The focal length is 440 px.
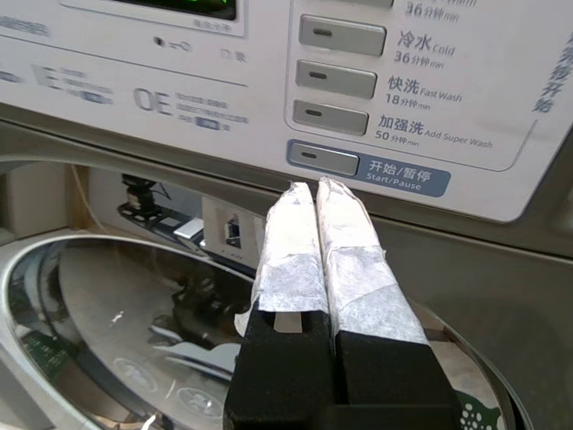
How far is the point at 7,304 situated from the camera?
0.421 metres

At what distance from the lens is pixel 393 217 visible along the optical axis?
0.186m

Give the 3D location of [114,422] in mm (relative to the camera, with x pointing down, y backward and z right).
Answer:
(273, -564, -227)

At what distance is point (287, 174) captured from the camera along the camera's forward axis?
0.187 metres

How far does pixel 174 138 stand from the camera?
195 mm

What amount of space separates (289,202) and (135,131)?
0.114 meters

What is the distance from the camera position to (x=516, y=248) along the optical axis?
19.0 cm

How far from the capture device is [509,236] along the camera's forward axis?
18.6 centimetres

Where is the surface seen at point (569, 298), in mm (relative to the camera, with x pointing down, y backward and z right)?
(39, -206, 133)

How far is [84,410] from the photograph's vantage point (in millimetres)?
548

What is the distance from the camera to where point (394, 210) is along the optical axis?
0.603 ft

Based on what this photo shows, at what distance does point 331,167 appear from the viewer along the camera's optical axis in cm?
17.9

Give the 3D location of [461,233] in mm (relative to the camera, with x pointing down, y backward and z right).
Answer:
(8, -183, 73)
